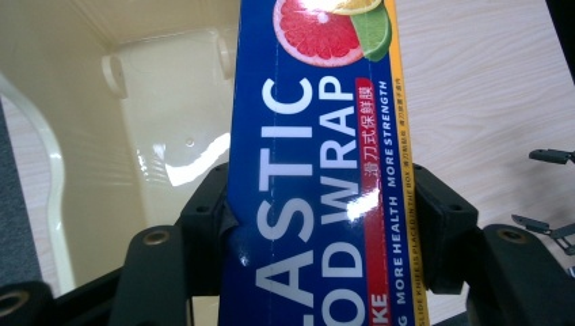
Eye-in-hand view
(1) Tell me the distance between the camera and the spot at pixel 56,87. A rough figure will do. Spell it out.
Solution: twenty-four centimetres
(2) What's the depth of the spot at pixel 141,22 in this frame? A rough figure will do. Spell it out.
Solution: thirty-five centimetres
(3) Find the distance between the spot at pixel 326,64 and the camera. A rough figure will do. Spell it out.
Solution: nine centimetres
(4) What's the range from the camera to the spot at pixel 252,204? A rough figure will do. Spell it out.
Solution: eight centimetres
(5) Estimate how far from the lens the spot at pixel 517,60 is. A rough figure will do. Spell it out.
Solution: forty-six centimetres
